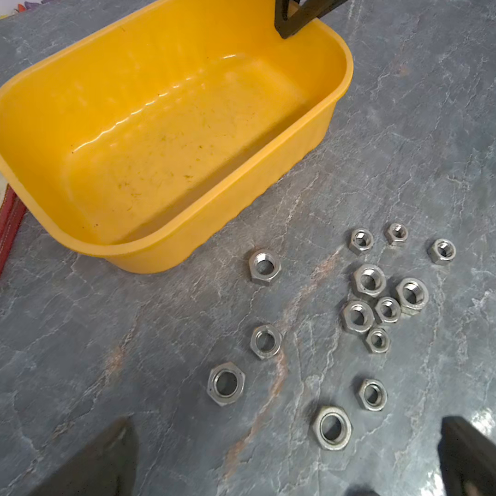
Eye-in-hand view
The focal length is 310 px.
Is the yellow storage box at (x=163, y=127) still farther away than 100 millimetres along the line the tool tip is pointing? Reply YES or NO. YES.
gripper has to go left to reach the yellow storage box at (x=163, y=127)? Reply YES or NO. YES.
